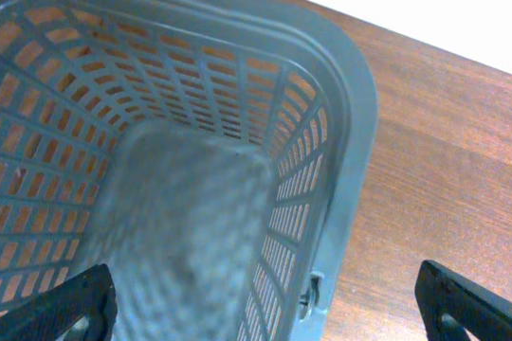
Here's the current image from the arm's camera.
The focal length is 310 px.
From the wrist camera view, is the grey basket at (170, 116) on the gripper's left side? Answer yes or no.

yes

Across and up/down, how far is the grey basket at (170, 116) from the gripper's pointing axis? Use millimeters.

The gripper should go 132 mm to the left and 45 mm down.

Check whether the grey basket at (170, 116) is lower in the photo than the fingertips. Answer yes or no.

No.

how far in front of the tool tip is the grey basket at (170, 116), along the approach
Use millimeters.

Estimated 335 mm.

